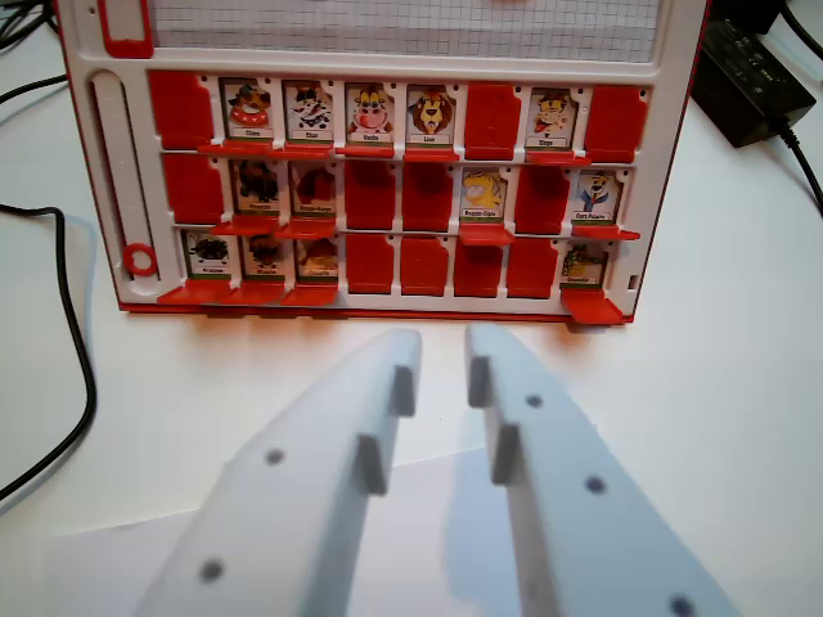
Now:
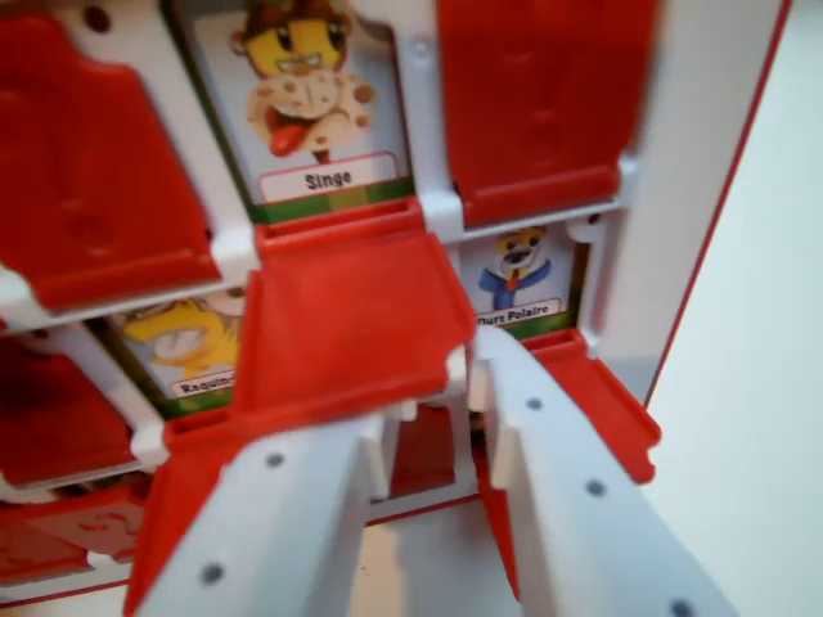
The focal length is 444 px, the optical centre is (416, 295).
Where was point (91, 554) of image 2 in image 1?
[394, 282]
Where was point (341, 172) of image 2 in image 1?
[550, 141]
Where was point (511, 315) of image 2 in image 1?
[589, 215]
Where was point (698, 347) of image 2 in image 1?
[677, 290]
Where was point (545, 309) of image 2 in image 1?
[603, 216]
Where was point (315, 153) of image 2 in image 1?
[545, 134]
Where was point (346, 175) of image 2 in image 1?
[551, 142]
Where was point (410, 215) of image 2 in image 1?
[569, 153]
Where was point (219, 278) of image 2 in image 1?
[512, 159]
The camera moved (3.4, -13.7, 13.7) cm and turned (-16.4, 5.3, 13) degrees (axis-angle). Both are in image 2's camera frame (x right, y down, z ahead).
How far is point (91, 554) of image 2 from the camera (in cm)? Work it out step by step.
In image 1: (394, 282)
Lens distortion: small
Corrected for the turn = (394, 282) rotated by (16.4, -5.3, -13) degrees = (333, 161)
Disparity in y = 161 − 554 = -393 px
Pixels from centre = 161 − 295 = -134 px
Depth = (focal length × move down − pixels from centre × move ahead) / disparity = (444 × (-13.7) − (-134) × 13.7) / (-393) = (-6082.8 − (-1835.8)) / (-393) = -4247 / (-393) = 10.8 cm
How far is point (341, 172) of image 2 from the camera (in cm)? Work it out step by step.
In image 1: (550, 141)
Lens distortion: small
Corrected for the turn = (550, 141) rotated by (16.4, -5.3, -13) degrees = (466, -43)
Disparity in y = -43 − 172 = -215 px
Pixels from centre = -43 − 295 = -338 px
Depth = (focal length × move down − pixels from centre × move ahead) / disparity = (444 × (-13.7) − (-338) × 13.7) / (-215) = (-6082.8 − (-4630.6)) / (-215) = -1452.2 / (-215) = 6.8 cm
